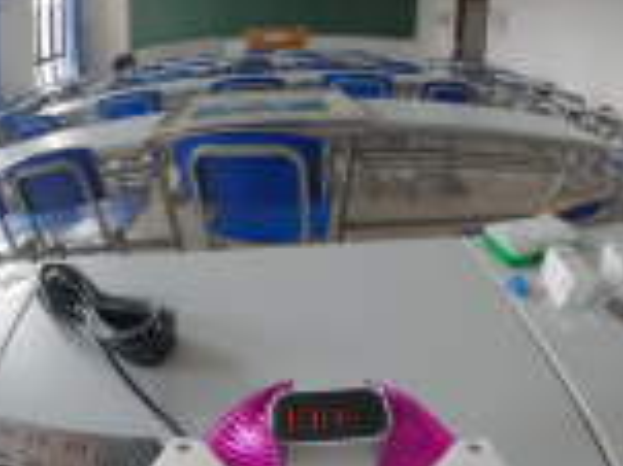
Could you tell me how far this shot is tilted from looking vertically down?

58°

